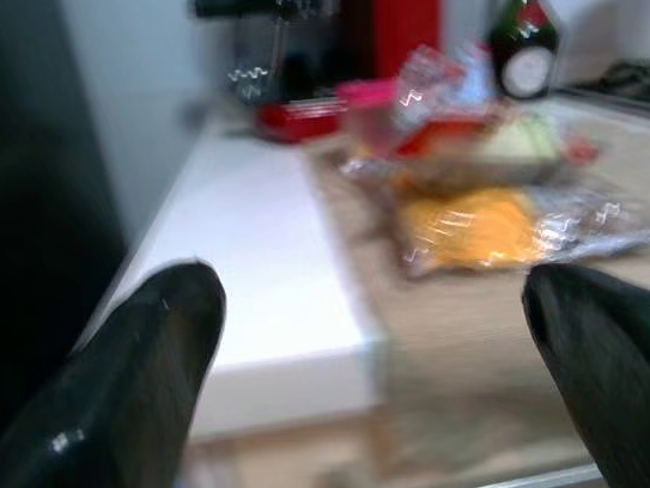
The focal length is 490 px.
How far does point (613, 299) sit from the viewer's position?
2.93 inches

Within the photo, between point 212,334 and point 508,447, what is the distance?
0.194 metres

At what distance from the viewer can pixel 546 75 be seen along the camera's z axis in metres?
0.625

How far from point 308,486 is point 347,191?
19.4 centimetres

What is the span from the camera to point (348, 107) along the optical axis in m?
0.377

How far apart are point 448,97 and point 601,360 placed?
219 mm

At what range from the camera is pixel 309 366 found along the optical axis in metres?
0.203

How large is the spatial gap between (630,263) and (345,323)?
5.53 inches

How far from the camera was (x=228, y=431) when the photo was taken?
212 millimetres

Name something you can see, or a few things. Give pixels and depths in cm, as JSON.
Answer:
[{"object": "food packets", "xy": [499, 200], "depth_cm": 24.0}]

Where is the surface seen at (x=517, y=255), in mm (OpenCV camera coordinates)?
(90, 5, 225)

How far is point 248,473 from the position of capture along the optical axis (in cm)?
24.1

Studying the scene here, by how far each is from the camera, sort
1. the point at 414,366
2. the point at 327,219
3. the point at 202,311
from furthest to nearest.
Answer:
1. the point at 327,219
2. the point at 414,366
3. the point at 202,311

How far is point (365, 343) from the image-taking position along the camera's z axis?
204mm

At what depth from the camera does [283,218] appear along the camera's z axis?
32.9 cm

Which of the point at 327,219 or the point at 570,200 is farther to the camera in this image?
the point at 327,219

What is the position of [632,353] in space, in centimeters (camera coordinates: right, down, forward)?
(4.3, 1.5, 6.8)

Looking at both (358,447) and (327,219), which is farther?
(327,219)
